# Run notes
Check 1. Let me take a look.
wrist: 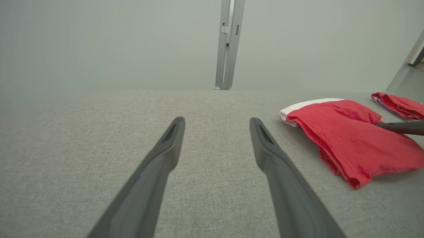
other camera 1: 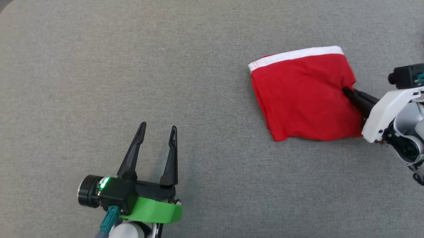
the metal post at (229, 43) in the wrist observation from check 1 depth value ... 0.646 metres
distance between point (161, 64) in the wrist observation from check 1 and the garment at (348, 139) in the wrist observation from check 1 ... 0.639 metres
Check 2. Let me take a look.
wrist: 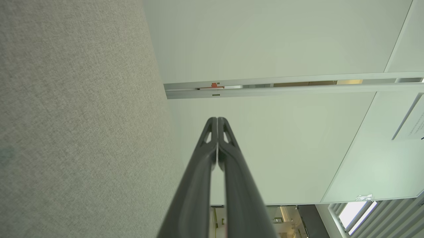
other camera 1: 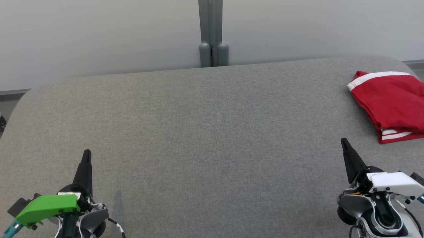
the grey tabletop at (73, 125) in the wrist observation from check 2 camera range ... 0.160 metres
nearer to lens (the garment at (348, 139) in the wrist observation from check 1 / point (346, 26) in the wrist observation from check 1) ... The garment at (348, 139) in the wrist observation from check 1
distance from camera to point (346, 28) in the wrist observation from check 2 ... 0.595 metres
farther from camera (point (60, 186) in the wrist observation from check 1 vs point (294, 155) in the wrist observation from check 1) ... Point (294, 155) in the wrist observation from check 1
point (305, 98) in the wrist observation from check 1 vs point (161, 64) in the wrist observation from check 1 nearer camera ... Point (305, 98) in the wrist observation from check 1
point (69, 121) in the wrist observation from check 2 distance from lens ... 0.156 metres
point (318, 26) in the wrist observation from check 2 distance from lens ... 0.597 metres
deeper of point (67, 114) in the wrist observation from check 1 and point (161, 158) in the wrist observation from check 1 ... Point (67, 114) in the wrist observation from check 1
